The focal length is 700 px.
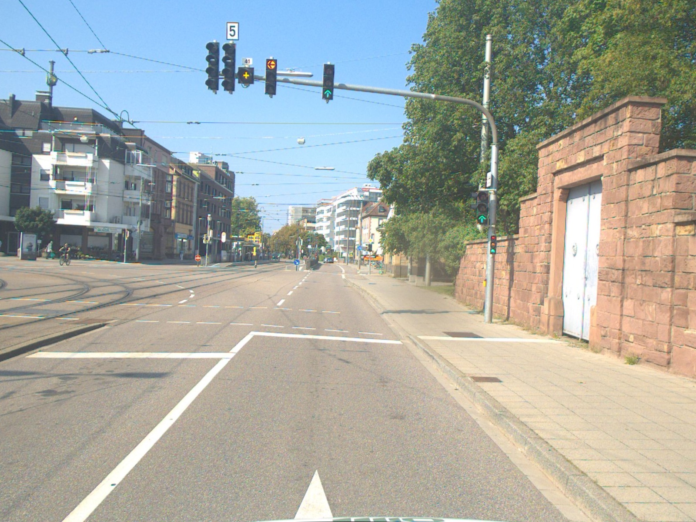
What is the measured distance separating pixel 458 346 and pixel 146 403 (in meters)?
6.16

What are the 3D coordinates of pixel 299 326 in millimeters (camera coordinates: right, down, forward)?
(-1032, 1335, 15165)

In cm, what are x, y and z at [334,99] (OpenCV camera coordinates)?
(-33, -375, 1707)

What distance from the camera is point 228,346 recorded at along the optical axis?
11.3m

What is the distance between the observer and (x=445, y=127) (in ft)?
88.8

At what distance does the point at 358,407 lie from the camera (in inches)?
285

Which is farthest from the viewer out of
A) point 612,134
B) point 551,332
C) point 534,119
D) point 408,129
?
point 408,129

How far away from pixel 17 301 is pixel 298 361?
1231 cm

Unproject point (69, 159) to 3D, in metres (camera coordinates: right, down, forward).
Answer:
(-28.07, -9.78, 70.97)

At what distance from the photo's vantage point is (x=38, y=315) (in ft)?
51.5

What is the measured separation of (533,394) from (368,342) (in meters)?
5.74

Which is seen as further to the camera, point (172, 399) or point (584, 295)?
point (584, 295)

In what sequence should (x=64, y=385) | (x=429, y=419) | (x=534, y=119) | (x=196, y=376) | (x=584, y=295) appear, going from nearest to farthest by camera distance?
(x=429, y=419), (x=64, y=385), (x=196, y=376), (x=584, y=295), (x=534, y=119)

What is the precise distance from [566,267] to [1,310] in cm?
1269

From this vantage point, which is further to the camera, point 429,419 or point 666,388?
point 666,388

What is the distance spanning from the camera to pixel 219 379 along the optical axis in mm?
8442

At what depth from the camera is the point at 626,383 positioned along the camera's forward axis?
821cm

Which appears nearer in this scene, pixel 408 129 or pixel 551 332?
pixel 551 332

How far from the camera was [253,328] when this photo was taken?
14.2 m

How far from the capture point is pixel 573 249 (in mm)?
13974

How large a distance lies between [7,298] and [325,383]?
14.7 m

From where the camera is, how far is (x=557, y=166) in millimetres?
14363

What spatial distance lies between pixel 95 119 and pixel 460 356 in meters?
73.6
